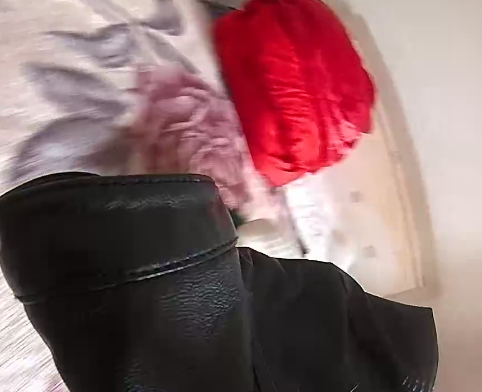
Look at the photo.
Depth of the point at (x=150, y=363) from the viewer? 0.068 meters
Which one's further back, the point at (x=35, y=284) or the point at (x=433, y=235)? the point at (x=433, y=235)
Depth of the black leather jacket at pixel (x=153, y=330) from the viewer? 0.070 meters
